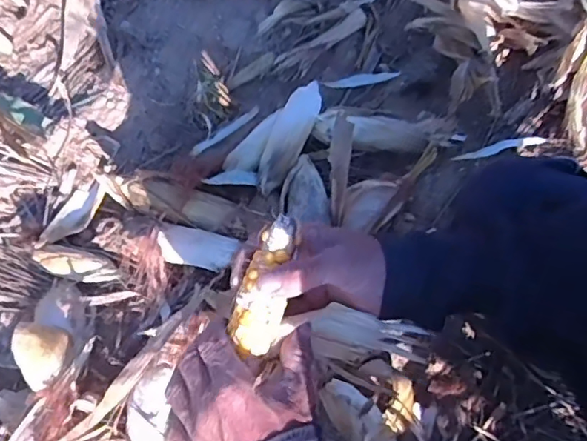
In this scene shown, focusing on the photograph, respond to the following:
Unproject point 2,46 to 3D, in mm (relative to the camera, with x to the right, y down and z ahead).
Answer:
(-626, -375, 1184)

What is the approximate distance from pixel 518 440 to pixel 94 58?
1.038 m

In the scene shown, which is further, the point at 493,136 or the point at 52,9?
the point at 52,9

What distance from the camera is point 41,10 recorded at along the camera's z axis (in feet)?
4.028

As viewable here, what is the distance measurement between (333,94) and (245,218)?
332 millimetres

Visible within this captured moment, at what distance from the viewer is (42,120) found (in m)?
1.030

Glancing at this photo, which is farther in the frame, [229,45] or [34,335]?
[229,45]

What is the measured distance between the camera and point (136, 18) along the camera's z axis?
1176 mm

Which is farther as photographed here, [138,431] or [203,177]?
[203,177]

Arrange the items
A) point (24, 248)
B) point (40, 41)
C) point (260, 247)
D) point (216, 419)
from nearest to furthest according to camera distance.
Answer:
point (216, 419), point (260, 247), point (24, 248), point (40, 41)

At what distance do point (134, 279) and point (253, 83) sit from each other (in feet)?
1.486

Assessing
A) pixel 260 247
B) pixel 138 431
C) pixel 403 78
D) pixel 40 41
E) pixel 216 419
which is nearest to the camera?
pixel 216 419

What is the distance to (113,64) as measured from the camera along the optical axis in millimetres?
1092

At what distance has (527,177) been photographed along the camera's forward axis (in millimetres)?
484

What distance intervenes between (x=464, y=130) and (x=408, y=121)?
10.1 cm

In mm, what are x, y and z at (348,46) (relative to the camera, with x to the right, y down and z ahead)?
(108, -339, 1066)

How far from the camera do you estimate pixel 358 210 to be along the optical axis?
822 mm

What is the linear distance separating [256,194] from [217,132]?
0.188 metres

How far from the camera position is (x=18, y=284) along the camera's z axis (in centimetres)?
93.6

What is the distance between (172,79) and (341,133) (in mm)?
444

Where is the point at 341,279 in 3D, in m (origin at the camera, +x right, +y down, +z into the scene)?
(0.035, 0.043, 0.393)

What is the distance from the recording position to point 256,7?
3.735 feet

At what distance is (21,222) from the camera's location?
39.01 inches
